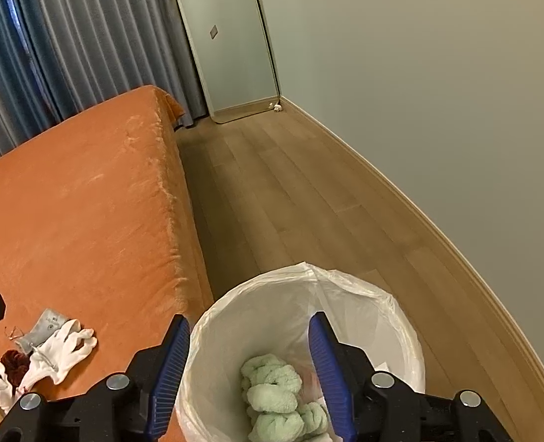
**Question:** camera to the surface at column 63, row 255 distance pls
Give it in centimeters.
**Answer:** approx. 49.5 centimeters

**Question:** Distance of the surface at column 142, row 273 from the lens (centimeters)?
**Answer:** approx. 43.9 centimeters

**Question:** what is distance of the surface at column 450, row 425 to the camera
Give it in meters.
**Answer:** approx. 0.063 meters

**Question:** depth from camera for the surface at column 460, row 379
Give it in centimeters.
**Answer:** approx. 66.2 centimeters

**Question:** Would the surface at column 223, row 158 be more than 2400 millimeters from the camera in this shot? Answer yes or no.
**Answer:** no

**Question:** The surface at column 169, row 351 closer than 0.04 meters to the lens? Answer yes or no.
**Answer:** no

